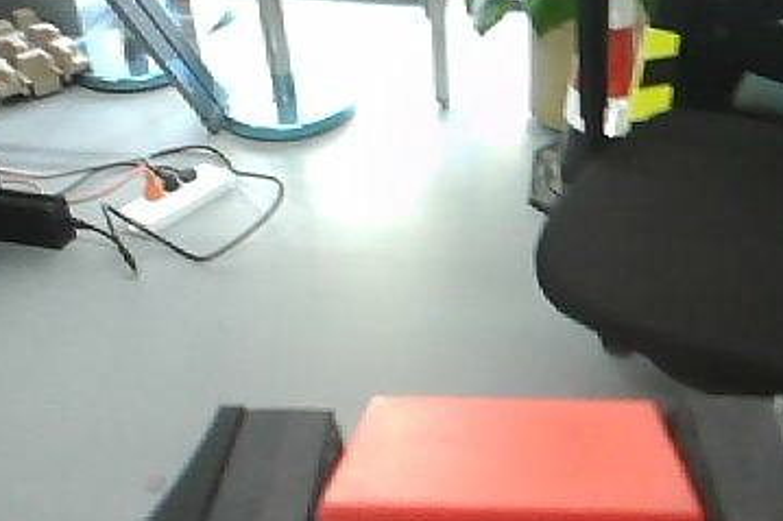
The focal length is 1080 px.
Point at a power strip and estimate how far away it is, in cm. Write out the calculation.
Pixel: (214, 182)
Edges: (134, 221), (228, 170)
Span in the image = √((228 − 134)² + (221 − 170)²) = 107 px
Real span ≈ 20.5 cm
Depth = focal length × real span ÷ span in the image = 1080 × 20.5 ÷ 107 = 206.9 cm
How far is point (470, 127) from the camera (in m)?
2.24
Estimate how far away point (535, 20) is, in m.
1.87
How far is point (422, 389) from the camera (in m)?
1.58
